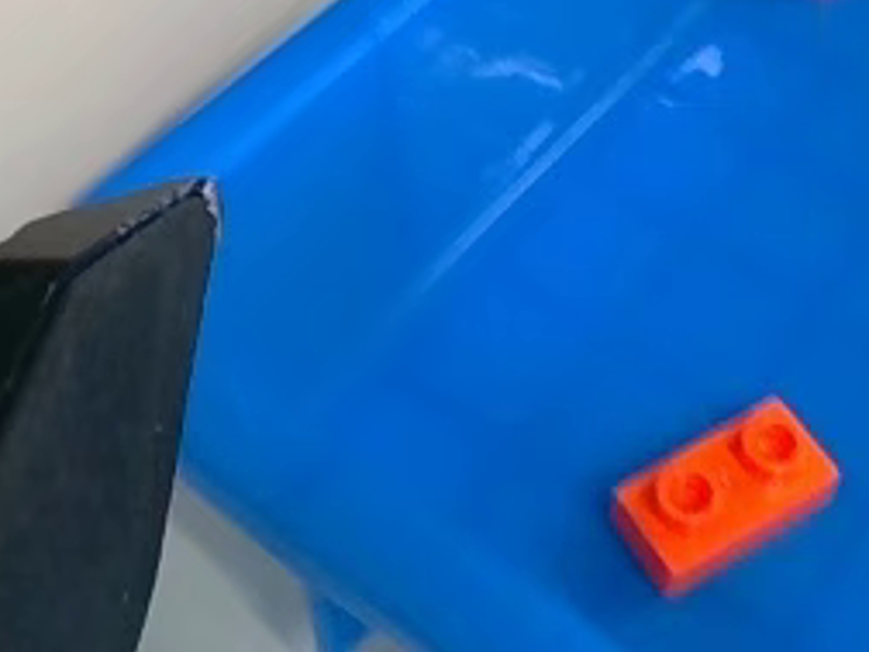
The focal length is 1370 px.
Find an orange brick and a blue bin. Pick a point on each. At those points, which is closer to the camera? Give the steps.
Orange brick: pixel (712, 501), depth ≈ 18.2 cm
Blue bin: pixel (587, 188), depth ≈ 23.2 cm
Comparison: 18.2 < 23.2
Closer: orange brick
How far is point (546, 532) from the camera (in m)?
0.19
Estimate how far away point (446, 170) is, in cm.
20.8
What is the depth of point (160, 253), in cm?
8.9
